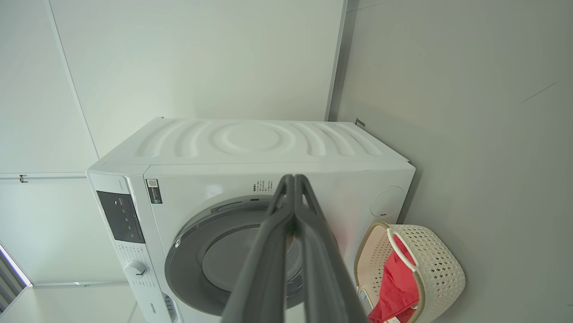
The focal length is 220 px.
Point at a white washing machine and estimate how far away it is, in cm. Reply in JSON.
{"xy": [184, 182], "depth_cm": 51.7}
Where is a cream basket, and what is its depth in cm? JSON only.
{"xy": [436, 268], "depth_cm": 45.5}
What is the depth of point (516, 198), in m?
0.379
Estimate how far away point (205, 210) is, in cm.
55.8
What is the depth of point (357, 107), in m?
1.005
